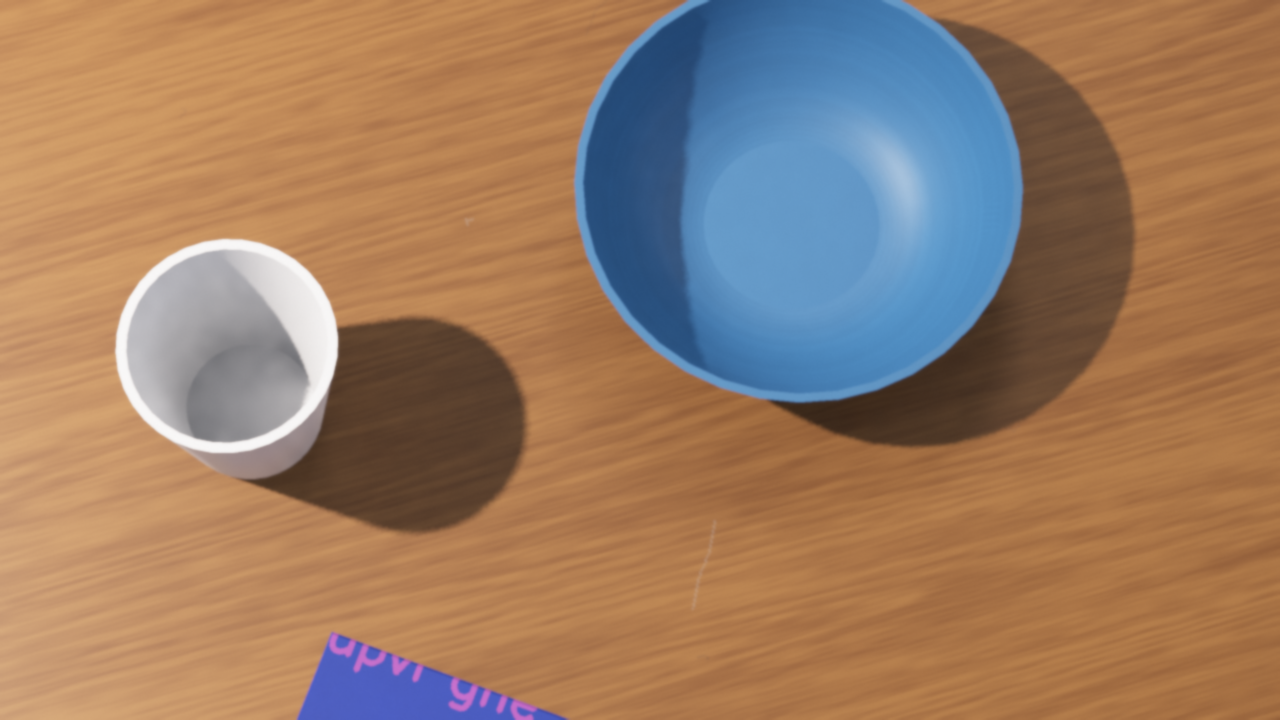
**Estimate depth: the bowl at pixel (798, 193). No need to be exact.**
About 1.3 metres.

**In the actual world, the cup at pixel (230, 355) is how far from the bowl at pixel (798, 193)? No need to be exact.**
About 0.2 metres.

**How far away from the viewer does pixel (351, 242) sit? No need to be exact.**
About 1.3 metres.

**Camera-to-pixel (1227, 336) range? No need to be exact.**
About 1.3 metres.

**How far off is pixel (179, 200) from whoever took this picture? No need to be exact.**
About 1.3 metres.

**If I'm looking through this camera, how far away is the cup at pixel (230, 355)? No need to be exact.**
About 1.3 metres.

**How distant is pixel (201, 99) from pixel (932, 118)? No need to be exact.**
About 0.3 metres.

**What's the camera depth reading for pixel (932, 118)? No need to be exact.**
About 1.3 metres.

